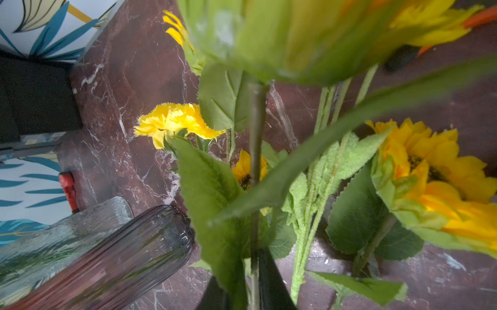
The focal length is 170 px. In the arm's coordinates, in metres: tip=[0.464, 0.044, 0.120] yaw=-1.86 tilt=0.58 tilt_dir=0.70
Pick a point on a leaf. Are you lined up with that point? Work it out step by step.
Leaf: pixel (223, 252)
Spot straight below the gripper: (281, 204)
Offset right in the picture ≈ 0.005 m, after correcting for the viewing angle (in raw pixels, the point is left of the landing spot)
Offset up in the picture ≈ 0.019 m, after correcting for the viewing angle (in raw pixels, the point is below the landing spot)
Picture right, in the arm's axes = (cos(yaw), sin(yaw)) = (cos(-1.86), sin(-1.86)) = (-0.285, -0.958)
Picture up, in the arm's axes = (-sin(yaw), cos(yaw)) = (0.958, -0.285)
Move = offset right × picture right + offset up × picture up = 0.005 × (-0.285, -0.958) + 0.019 × (0.958, -0.285) = (0.017, -0.010) m
New position = tip + move = (0.464, 0.044) + (0.017, -0.010) = (0.481, 0.034) m
Distance to move = √(0.017² + (-0.010)²) = 0.01972 m
Lined up (within 0.02 m)? 0.01972 < 0.02, so yes
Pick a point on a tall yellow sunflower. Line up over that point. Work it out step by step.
Tall yellow sunflower: pixel (433, 186)
Spot straight below the gripper: (281, 204)
Offset right in the picture ≈ 0.081 m
Offset up in the picture ≈ 0.038 m
Picture right, in the arm's axes = (cos(yaw), sin(yaw)) = (cos(-1.86), sin(-1.86)) = (-0.285, -0.958)
Picture up, in the arm's axes = (-sin(yaw), cos(yaw)) = (0.958, -0.285)
Move = offset right × picture right + offset up × picture up = 0.081 × (-0.285, -0.958) + 0.038 × (0.958, -0.285) = (0.013, -0.088) m
New position = tip + move = (0.464, 0.044) + (0.013, -0.088) = (0.477, -0.044) m
Distance to move = √(0.013² + (-0.088)²) = 0.089 m
Lined up before moving (within 0.02 m)? 0.089 ≥ 0.02, so no
